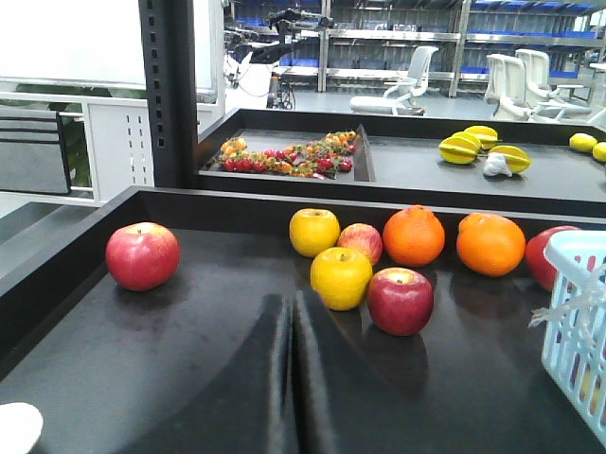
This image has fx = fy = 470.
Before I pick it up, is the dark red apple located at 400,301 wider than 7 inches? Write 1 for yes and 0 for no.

0

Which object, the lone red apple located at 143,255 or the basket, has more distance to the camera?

the lone red apple

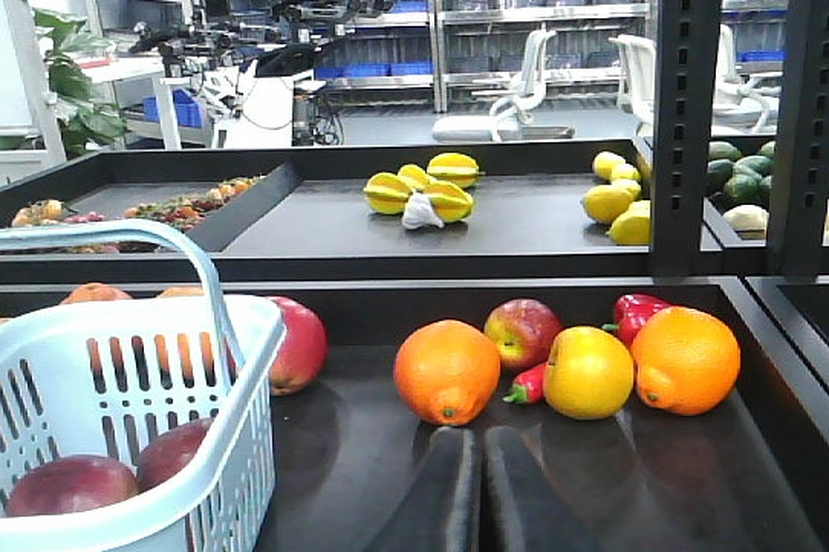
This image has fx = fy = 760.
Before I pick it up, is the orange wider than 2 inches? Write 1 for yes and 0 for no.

1

